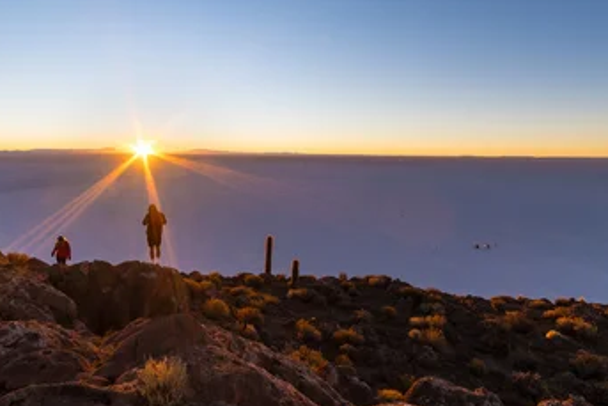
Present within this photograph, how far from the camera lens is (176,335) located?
19.2ft

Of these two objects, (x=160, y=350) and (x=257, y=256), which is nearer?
(x=160, y=350)

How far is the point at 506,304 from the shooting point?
68.6 feet

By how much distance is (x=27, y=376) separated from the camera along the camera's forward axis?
16.5 ft

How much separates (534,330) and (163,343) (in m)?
15.0

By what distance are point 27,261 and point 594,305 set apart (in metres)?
22.0

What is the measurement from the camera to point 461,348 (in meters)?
15.1

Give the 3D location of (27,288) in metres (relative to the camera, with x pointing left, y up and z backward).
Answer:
(5.03, -1.56, -8.07)

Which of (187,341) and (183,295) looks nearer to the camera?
(187,341)

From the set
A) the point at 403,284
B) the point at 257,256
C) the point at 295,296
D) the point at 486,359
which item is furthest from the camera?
the point at 257,256

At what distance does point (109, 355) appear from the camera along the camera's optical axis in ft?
20.1

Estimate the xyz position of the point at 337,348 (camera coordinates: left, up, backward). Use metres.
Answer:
(-0.86, -4.08, -13.51)

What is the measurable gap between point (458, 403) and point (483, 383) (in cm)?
585

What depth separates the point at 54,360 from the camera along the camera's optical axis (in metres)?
5.33

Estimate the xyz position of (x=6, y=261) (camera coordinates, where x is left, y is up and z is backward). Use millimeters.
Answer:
(7322, -1468, -10839)

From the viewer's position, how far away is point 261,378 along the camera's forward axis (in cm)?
550

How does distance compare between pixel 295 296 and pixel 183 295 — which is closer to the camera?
pixel 183 295

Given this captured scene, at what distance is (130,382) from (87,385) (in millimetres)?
452

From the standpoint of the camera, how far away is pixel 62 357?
17.9ft

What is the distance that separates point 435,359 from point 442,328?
2.30m

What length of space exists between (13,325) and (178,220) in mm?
66960

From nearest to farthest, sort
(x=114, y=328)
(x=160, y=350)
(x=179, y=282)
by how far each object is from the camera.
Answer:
1. (x=160, y=350)
2. (x=114, y=328)
3. (x=179, y=282)

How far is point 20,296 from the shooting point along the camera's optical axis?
25.2ft
